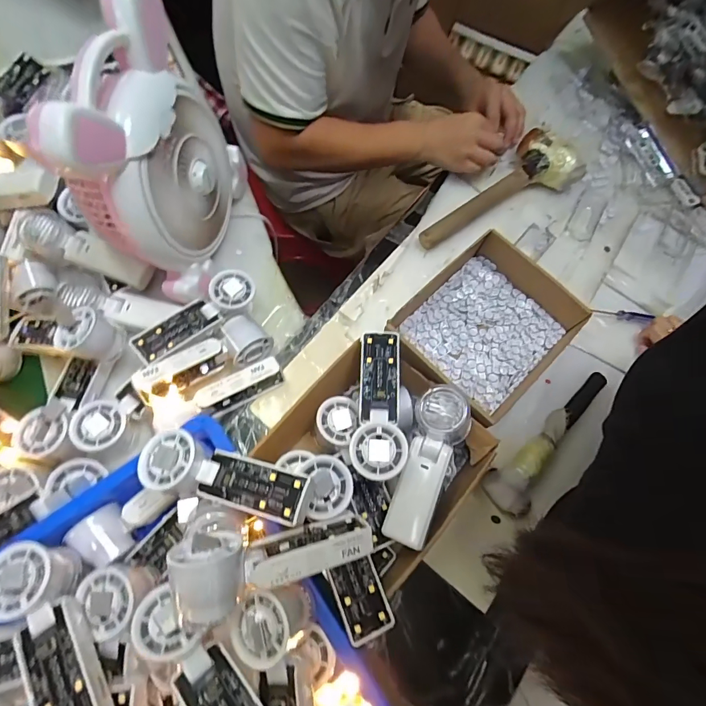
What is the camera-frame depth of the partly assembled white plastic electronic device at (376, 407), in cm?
43.8
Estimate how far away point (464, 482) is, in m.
0.36
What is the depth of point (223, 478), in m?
0.36
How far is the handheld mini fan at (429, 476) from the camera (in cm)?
42.6
